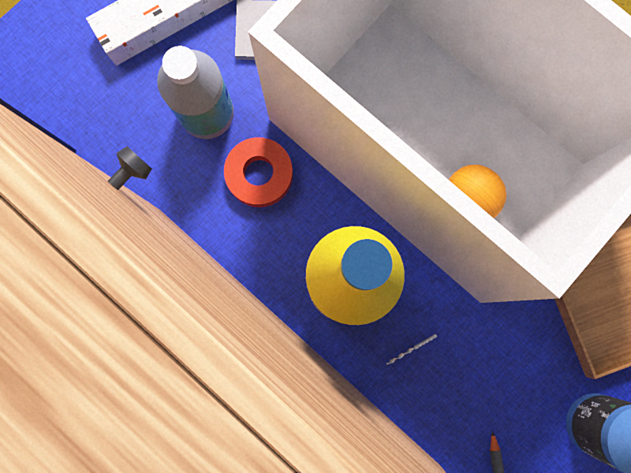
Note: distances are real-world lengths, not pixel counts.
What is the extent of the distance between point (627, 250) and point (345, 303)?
0.382 meters

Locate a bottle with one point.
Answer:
(358, 271)

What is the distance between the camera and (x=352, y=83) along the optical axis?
0.701 meters

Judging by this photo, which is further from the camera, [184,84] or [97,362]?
[184,84]

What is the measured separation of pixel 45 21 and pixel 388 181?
0.444m

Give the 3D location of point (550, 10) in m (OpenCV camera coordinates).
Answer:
(0.191, -0.184, 0.523)

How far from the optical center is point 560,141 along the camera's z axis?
0.686 m

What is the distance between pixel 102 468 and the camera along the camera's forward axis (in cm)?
21.6

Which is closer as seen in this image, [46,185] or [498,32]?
[46,185]

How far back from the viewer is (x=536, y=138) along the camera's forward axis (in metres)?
0.693

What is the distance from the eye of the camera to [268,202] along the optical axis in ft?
2.202

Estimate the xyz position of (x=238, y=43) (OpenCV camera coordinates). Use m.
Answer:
(-0.084, -0.210, 0.699)

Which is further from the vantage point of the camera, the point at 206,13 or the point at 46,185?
the point at 206,13

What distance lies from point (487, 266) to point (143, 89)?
1.365ft

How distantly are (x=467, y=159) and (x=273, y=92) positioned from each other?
0.769 feet

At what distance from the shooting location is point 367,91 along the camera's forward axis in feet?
2.295

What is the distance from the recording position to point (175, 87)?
580 mm

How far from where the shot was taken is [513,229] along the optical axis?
2.236 ft
